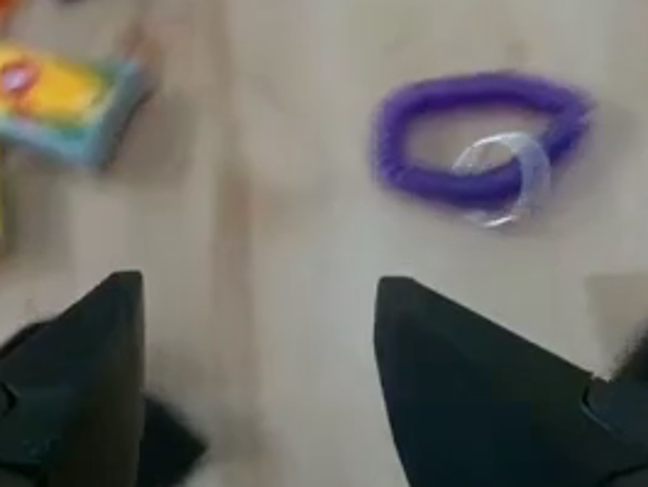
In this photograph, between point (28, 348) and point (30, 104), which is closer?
point (28, 348)

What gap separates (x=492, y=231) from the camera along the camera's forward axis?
0.219m

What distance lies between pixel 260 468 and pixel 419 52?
0.423 ft

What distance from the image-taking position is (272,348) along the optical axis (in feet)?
0.701

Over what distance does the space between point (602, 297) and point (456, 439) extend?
0.134m

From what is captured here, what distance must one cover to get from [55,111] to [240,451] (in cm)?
11.4

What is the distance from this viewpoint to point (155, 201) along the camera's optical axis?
236 millimetres

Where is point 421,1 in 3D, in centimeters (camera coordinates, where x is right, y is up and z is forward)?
(3.0, 7.6, 25.1)

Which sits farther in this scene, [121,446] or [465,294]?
[465,294]

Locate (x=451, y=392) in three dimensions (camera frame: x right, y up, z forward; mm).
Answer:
(12, -15, 86)

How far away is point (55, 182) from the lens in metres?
0.244

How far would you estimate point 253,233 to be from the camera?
0.746ft

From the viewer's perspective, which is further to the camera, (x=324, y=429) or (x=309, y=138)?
(x=309, y=138)

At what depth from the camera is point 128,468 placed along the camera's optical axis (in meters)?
0.093

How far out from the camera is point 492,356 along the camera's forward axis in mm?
84

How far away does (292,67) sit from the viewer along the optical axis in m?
0.249

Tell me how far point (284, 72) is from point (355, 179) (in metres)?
0.045
